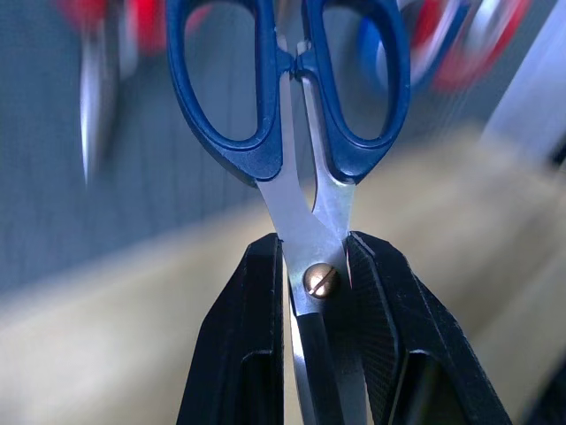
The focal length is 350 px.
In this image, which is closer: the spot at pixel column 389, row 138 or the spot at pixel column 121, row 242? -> spot at pixel column 389, row 138
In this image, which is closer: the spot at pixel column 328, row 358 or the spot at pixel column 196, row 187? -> spot at pixel column 328, row 358
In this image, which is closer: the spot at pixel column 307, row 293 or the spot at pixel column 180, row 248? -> spot at pixel column 307, row 293
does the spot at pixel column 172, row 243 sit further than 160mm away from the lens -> yes
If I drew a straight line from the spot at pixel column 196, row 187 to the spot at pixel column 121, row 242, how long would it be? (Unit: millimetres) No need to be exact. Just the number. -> 87
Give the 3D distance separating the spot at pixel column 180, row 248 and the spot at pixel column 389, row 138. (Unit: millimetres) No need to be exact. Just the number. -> 261
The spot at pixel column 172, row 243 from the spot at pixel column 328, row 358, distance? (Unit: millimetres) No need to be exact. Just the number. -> 261
